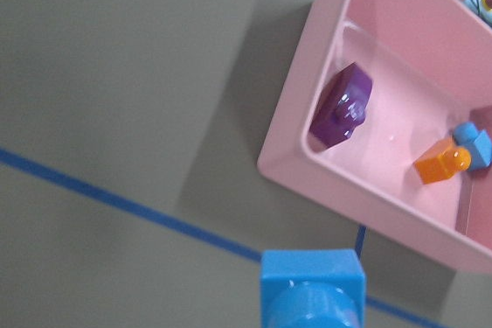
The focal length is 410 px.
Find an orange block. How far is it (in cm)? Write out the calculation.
Position in the image: (446, 158)
Edge pixels: (418, 172), (464, 148)
Size in the image = √((464 - 418)² + (172 - 148)²) = 52 px
True size ≈ 5.8 cm
Depth = focal length · true size / size in the image = 410 · 5.8 / 52 = 45.7 cm
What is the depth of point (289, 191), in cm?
41.6
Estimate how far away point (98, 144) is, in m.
0.338
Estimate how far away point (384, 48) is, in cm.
51.1
